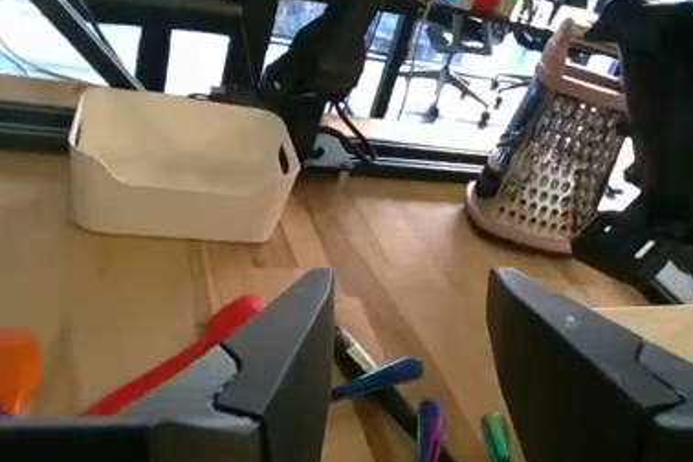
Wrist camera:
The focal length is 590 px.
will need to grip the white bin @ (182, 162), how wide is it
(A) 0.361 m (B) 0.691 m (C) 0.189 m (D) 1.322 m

(C) 0.189 m

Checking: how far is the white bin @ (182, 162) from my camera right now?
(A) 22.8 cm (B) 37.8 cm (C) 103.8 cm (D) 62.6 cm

(D) 62.6 cm

